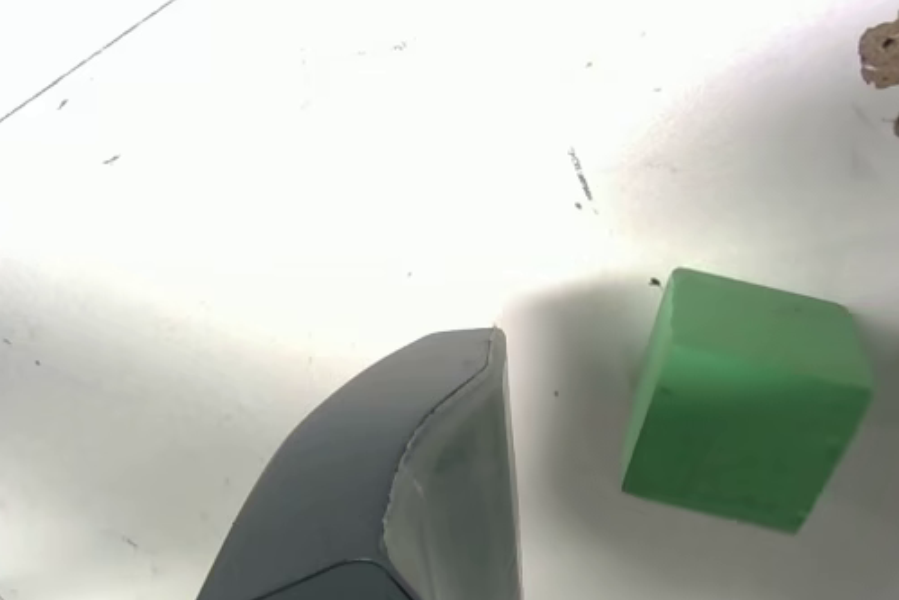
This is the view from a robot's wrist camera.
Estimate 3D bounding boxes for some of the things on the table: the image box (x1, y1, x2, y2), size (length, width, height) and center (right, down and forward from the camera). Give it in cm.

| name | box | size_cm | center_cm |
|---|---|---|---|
| green cube | [623, 268, 872, 532] | [4.2, 4.0, 3.8] | [6.4, 2.0, 15.5] |

